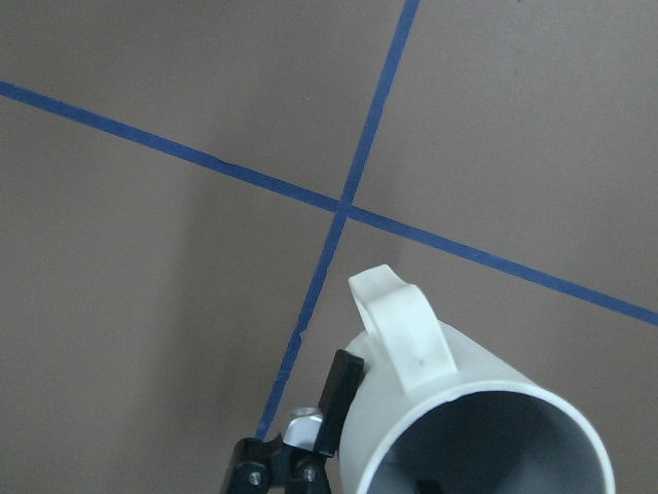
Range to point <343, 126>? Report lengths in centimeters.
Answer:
about 35.4 cm
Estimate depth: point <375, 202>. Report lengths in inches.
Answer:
about 14.2 in
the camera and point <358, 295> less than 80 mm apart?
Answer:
no
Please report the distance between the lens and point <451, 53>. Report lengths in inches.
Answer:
about 13.8 in
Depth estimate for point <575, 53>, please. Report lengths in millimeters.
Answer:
about 352 mm
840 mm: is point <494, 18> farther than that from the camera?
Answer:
no
